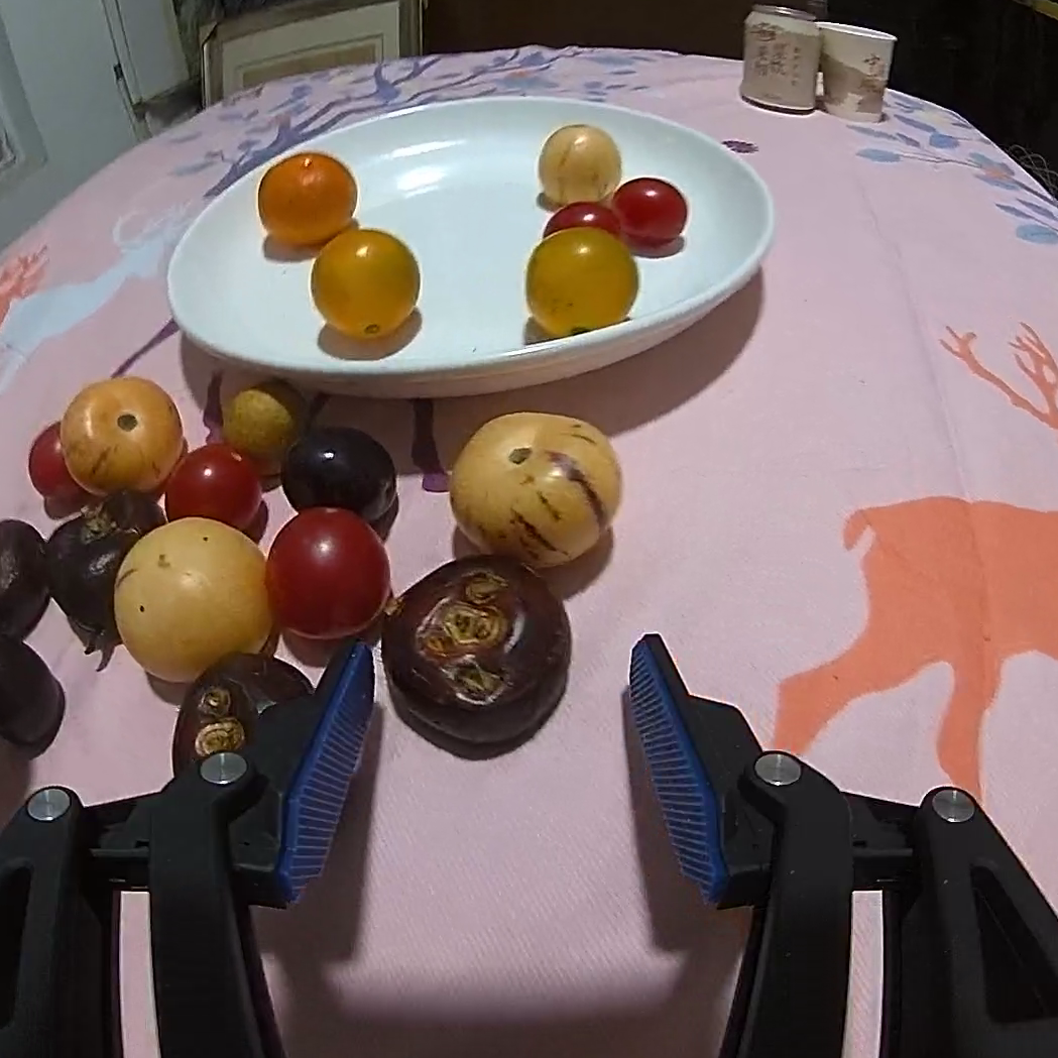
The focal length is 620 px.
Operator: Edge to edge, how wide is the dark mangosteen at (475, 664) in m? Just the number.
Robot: 0.039
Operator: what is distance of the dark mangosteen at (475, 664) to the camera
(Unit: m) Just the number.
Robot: 0.121
